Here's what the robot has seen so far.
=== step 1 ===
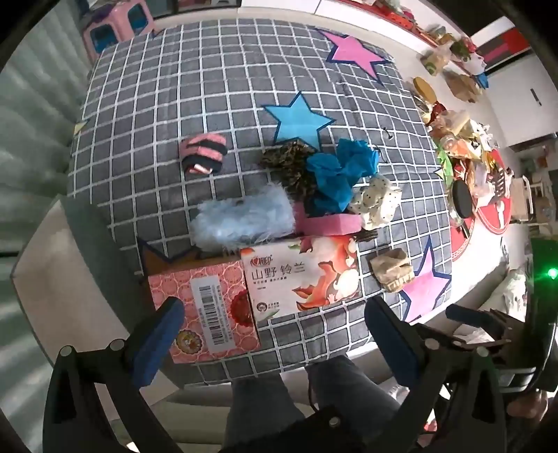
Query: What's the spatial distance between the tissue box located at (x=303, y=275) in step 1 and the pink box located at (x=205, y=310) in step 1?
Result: Around 15.5 centimeters
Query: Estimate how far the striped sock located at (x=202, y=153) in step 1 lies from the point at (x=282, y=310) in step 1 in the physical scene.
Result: Around 26.9 centimeters
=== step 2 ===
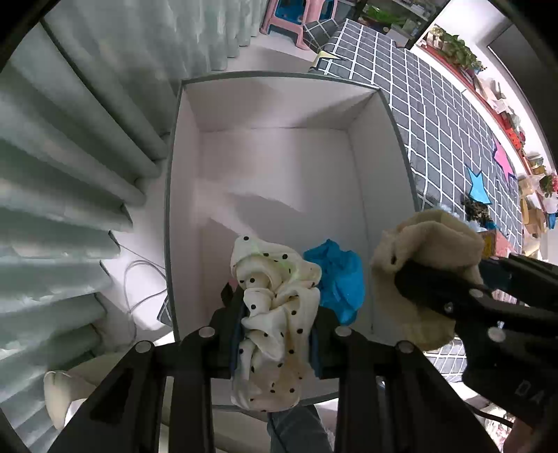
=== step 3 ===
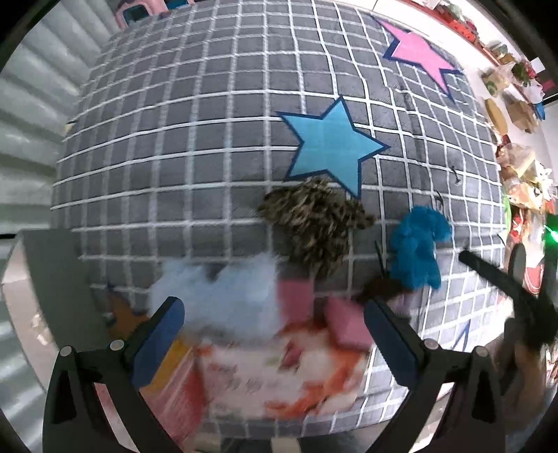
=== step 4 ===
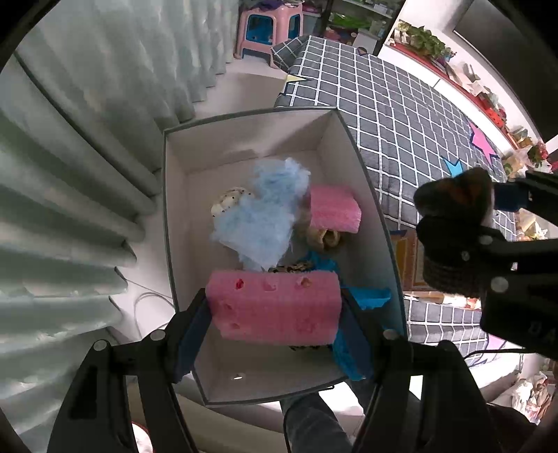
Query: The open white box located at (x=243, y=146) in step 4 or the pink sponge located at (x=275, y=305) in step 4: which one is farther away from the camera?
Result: The open white box
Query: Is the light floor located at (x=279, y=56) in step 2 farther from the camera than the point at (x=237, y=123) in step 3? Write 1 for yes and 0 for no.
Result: 1
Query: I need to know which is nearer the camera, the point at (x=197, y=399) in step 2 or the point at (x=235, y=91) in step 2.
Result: The point at (x=197, y=399) in step 2
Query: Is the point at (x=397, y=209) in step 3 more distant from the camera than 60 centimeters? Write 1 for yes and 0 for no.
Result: 0
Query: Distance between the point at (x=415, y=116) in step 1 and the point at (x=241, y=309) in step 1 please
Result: Around 61.6 centimeters
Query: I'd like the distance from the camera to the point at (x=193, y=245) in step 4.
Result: Around 26.5 centimeters
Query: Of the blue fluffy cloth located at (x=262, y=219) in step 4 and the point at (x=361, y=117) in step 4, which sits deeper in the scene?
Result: The point at (x=361, y=117) in step 4
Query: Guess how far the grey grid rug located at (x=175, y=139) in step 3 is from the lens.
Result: Around 22.4 centimeters
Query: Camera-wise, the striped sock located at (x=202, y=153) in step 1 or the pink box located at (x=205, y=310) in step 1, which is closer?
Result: The pink box
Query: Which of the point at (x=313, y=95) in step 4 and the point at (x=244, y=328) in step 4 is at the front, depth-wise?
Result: The point at (x=244, y=328) in step 4
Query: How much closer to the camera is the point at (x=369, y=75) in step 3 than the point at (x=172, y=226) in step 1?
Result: 10.0 centimeters
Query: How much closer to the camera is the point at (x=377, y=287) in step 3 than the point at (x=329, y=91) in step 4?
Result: 12.4 centimeters
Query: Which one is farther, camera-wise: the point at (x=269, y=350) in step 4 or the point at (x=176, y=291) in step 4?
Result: The point at (x=269, y=350) in step 4
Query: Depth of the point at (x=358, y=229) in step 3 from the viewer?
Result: Around 24.1 centimeters
